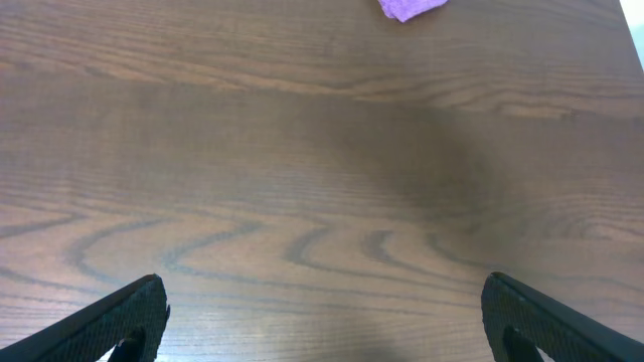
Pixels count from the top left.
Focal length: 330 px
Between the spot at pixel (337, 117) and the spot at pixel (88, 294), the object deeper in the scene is the spot at pixel (337, 117).
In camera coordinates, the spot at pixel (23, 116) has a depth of 38.2 centimeters.
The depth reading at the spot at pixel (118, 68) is 41.6 centimeters.
